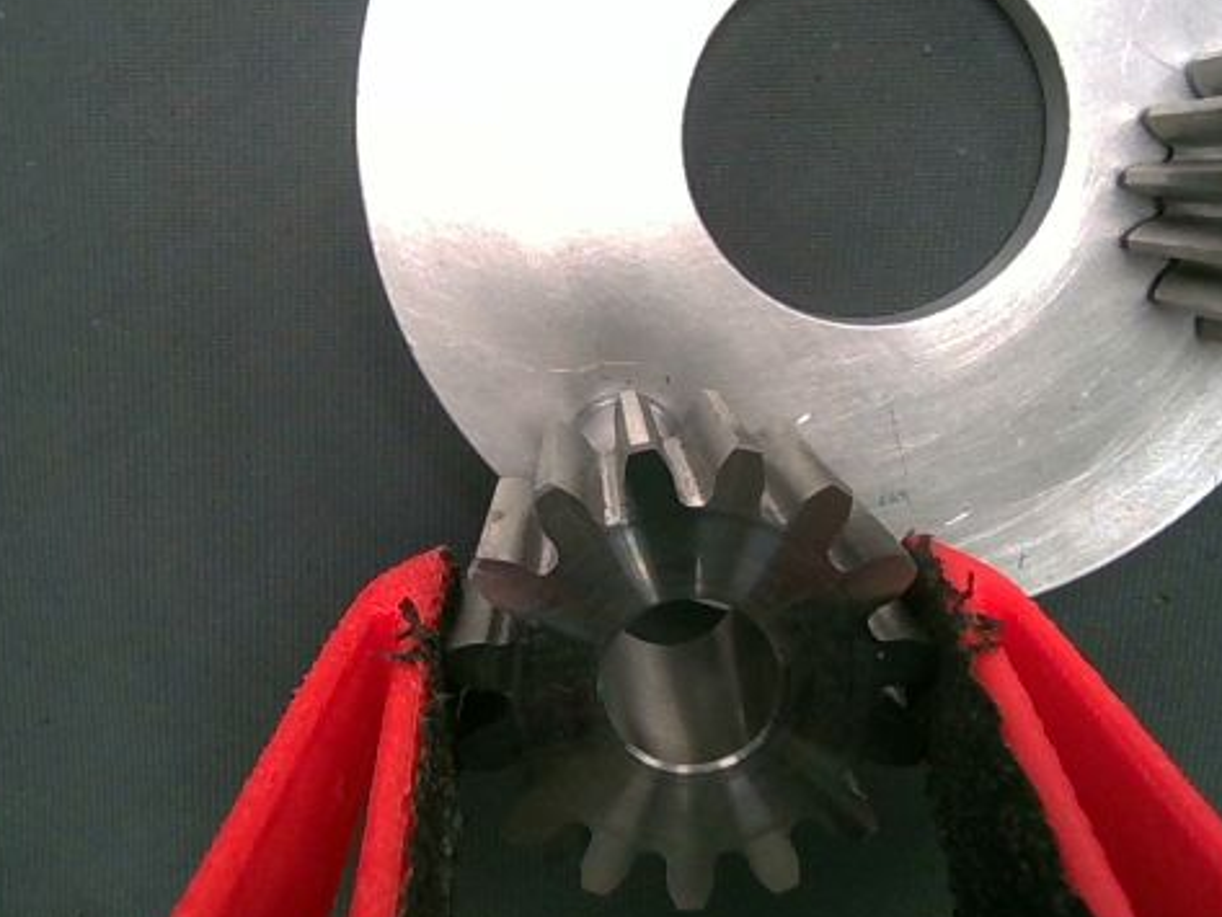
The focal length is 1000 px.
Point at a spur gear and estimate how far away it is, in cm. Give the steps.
Location: (683, 685)
Edges: (464, 609), (906, 690)
Size in the image = sqrt((906 - 464)**2 + (690 - 609)**2) = 449 px
Real size ~ 3.9 cm
Distance = focal length * real size / size in the image = 1000 * 3.9 / 449 = 8.7 cm
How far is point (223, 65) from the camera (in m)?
0.14
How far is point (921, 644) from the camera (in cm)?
8.4
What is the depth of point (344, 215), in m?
0.14
